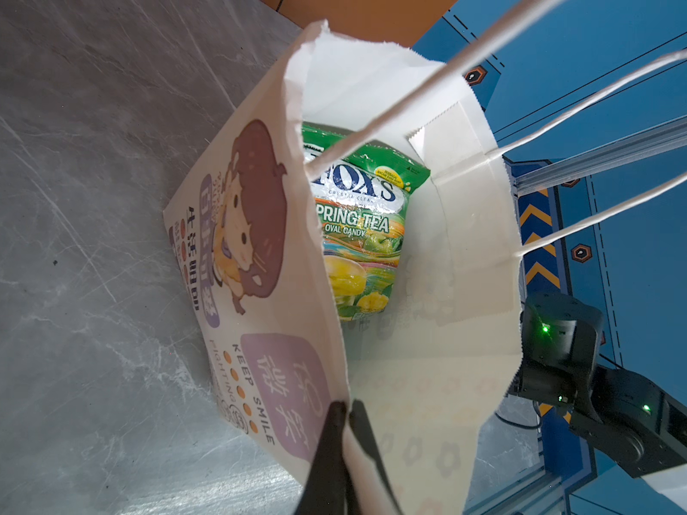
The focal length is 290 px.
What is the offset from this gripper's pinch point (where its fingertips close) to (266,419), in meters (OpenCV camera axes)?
(-0.047, 0.040, 0.078)

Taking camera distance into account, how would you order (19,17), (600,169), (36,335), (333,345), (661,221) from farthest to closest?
(600,169) → (661,221) → (19,17) → (36,335) → (333,345)

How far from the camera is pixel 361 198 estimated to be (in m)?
0.235

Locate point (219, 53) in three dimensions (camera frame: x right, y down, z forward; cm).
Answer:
(-15.8, -24.5, 37.0)

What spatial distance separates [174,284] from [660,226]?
37.99 inches

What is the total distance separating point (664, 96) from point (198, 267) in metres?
0.877

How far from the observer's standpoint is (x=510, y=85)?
54.7 centimetres

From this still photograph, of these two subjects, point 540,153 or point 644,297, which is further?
point 540,153

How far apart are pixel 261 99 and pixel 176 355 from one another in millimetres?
279

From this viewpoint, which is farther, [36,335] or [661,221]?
[661,221]

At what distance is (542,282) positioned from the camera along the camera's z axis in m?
0.826

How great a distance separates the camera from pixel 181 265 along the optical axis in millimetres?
288

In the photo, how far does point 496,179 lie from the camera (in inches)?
8.32

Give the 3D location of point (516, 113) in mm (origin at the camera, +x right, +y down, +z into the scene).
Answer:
(382, -296, 620)

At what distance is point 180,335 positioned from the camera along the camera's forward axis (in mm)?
302

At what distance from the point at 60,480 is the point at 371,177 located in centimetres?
34.2

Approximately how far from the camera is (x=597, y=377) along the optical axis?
12.83 inches

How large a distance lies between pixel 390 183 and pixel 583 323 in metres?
0.253

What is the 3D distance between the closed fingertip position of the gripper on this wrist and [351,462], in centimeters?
2.5

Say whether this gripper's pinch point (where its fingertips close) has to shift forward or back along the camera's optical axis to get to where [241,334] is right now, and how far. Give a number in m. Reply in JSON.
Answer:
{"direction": "forward", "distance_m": 0.071}

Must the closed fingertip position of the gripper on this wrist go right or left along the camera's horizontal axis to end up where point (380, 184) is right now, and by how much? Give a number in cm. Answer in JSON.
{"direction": "right", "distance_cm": 2.9}

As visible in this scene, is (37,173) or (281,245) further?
(37,173)

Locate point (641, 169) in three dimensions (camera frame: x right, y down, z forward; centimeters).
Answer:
(72.4, -19.9, 67.7)

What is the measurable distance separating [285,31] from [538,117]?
56.0 centimetres

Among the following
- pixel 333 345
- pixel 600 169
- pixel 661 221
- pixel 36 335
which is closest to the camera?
pixel 333 345

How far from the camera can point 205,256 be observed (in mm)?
194

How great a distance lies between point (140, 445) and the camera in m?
0.272
